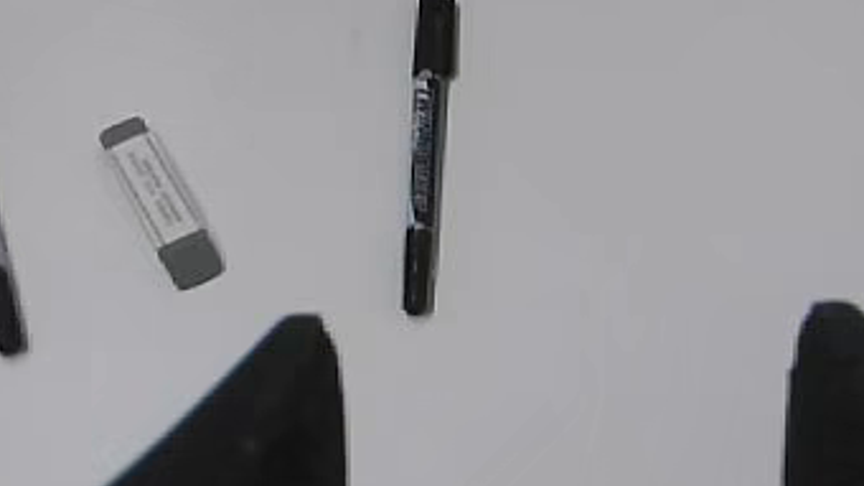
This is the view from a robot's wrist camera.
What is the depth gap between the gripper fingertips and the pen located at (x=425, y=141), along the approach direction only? About 27.4 centimetres, forward only.
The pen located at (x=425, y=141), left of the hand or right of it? Going by the photo, left.
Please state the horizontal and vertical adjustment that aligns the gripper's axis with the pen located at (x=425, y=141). Shift 4.4 centimetres to the left and 9.5 centimetres down.
